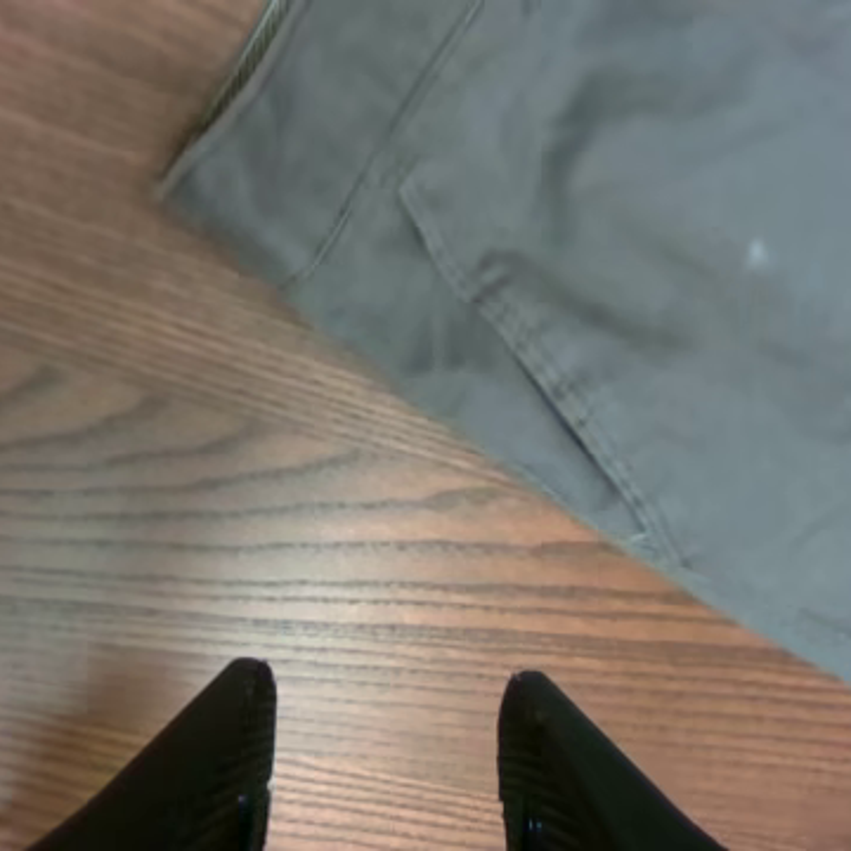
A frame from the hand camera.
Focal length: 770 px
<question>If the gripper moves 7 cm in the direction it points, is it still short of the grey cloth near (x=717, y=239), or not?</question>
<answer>yep</answer>
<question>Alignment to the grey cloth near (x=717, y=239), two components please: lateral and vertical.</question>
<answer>right 9.9 cm / up 2.1 cm</answer>
